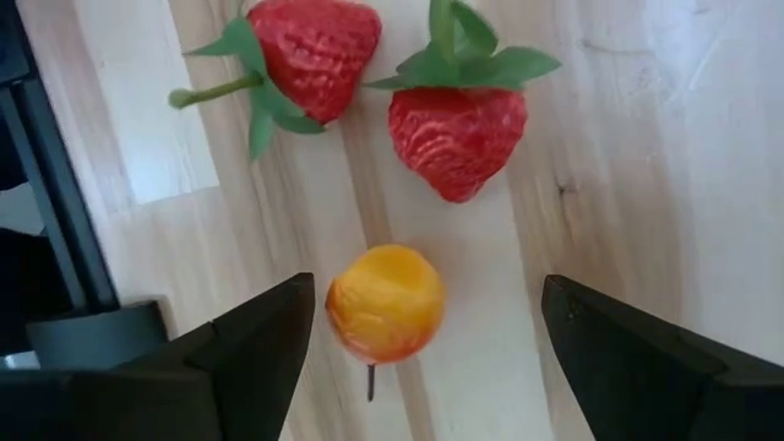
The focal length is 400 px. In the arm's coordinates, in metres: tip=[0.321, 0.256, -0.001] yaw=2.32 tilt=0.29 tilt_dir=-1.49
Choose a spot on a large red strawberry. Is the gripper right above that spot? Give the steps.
Large red strawberry: at (458, 115)
Going straight down, the gripper lands at: (430, 290)
Error right in the image ~ 0.008 m
Error up in the image ~ 0.045 m
Image right, in the arm's axes = (cos(yaw), sin(yaw)) = (cos(2.32), sin(2.32)) = (-0.681, 0.732)
Image up, in the arm's axes = (-sin(yaw), cos(yaw)) = (-0.732, -0.681)
Move = error right * image right + error up * image up = 0.008 * (-0.681, 0.732) + 0.045 * (-0.732, -0.681) = (-0.038, -0.025) m
New position = tip + move = (0.321, 0.256) + (-0.038, -0.025) = (0.283, 0.231) m
Length of the move = sqrt((-0.038)**2 + (-0.025)**2) = 0.045 m
Lined up (within 0.02 m)? 0.045 >= 0.02, so no
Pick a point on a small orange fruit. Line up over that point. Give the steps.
Small orange fruit: at (385, 299)
Going straight down, the gripper lands at: (430, 290)
Error right in the image ~ -0.009 m
Error up in the image ~ 0.003 m
Image right, in the arm's axes = (cos(yaw), sin(yaw)) = (cos(2.32), sin(2.32)) = (-0.681, 0.732)
Image up, in the arm's axes = (-sin(yaw), cos(yaw)) = (-0.732, -0.681)
Move = error right * image right + error up * image up = -0.009 * (-0.681, 0.732) + 0.003 * (-0.732, -0.681) = (0.004, -0.009) m
New position = tip + move = (0.321, 0.256) + (0.004, -0.009) = (0.325, 0.247) m
Length of the move = sqrt(0.004**2 + (-0.009)**2) = 0.010 m
Lined up already (within 0.02 m)? 0.010 < 0.02, so yes
